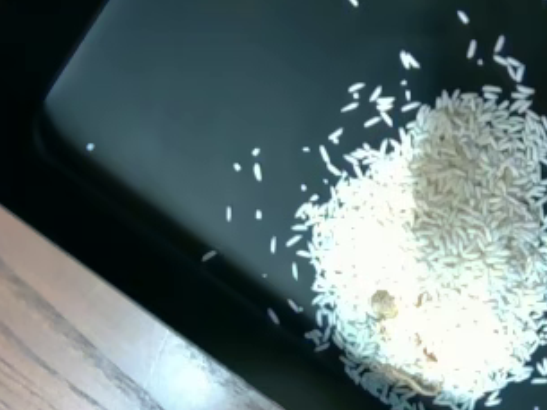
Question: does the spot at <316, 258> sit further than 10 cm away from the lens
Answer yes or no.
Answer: Yes

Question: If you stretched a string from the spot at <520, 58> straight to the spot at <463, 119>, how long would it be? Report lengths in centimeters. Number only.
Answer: 3.1

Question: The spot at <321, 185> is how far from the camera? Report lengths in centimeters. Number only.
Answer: 22.4

